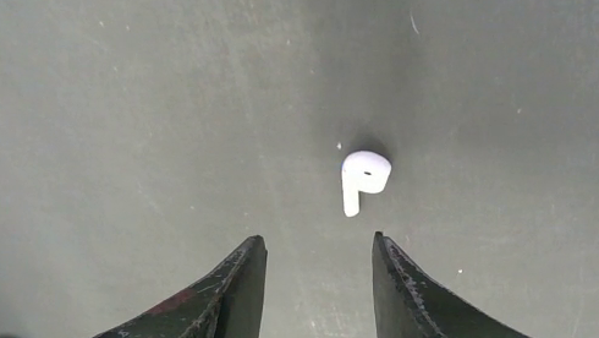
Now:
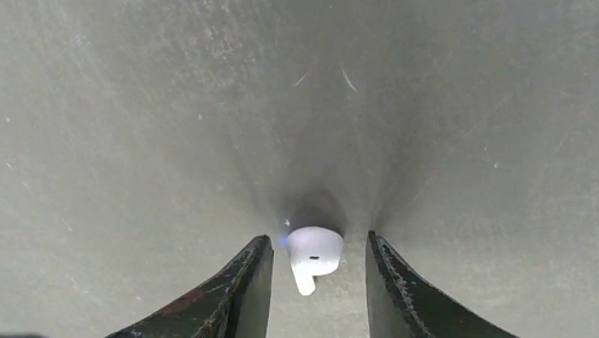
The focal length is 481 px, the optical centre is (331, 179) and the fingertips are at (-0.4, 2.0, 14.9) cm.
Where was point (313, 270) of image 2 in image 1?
[364, 186]
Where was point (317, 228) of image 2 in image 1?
[368, 152]
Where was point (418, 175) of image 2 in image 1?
[456, 113]
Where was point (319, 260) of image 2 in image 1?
[371, 177]
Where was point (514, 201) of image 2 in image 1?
[529, 144]
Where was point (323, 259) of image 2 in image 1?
[373, 176]
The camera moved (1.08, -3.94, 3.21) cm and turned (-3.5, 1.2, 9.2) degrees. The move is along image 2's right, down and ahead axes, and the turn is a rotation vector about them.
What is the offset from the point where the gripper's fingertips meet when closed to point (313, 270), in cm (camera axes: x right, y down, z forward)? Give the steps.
Match in image 1: (364, 186)
Lens distortion: small
Without the rotation = (364, 186) rotated by (3.5, -1.2, -9.2) degrees = (352, 152)
Disparity in y = 152 - 270 = -118 px
Pixels from centre = 152 - 179 = -27 px
Depth = (focal length × move down - pixels from centre × move ahead) / disparity = (481 × (-3.94) - (-27) × 3.21) / (-118) = (-1895.14 - (-86.67)) / (-118) = -1808.47 / (-118) = 15.3 cm
Right of the camera = (x - centre x) × depth / focal length = (313 - 331) × 15.3 / 481 = -0.6 cm
Down from the camera = (y - centre y) × depth / focal length = (270 - 179) × 15.3 / 481 = 2.9 cm
Offset = (right, down, depth) - fingertips = (-0.6, 2.9, 15.3) - (-0.4, 2.0, 14.9) = (-0.2, 0.9, 0.4) cm
Is that point where the fingertips would close? yes
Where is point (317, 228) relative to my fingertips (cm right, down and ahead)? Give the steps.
Match in image 1: (368, 152)
Lens distortion: small
Without the rotation = (368, 152) rotated by (3.5, -1.2, -9.2) degrees = (351, 118)
Disparity in y = 118 - 228 = -110 px
Pixels from centre = 118 - 179 = -61 px
Depth = (focal length × move down - pixels from centre × move ahead) / disparity = (481 × (-3.94) - (-61) × 3.21) / (-110) = (-1895.14 - (-195.81)) / (-110) = -1699.33 / (-110) = 15.4 cm
Right of the camera = (x - centre x) × depth / focal length = (317 - 331) × 15.4 / 481 = -0.4 cm
Down from the camera = (y - centre y) × depth / focal length = (228 - 179) × 15.4 / 481 = 1.6 cm
Offset = (right, down, depth) - fingertips = (-0.4, 1.6, 15.4) - (-0.4, 2.0, 14.9) = (0.0, -0.4, 0.5) cm
Is that point where the fingertips would close? maybe
